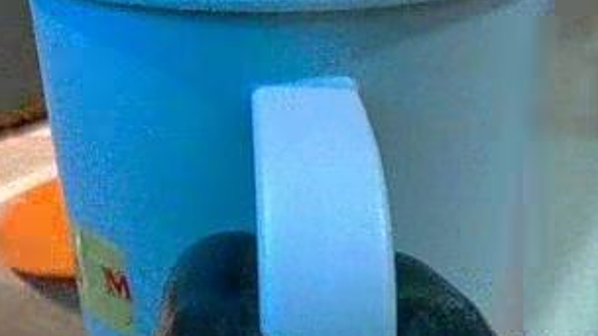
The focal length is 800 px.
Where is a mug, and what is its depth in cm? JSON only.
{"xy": [299, 69], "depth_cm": 9.3}
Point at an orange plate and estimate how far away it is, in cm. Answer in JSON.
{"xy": [24, 254], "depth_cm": 55.4}
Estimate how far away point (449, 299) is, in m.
0.08
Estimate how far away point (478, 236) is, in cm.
12.5
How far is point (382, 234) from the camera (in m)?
0.07
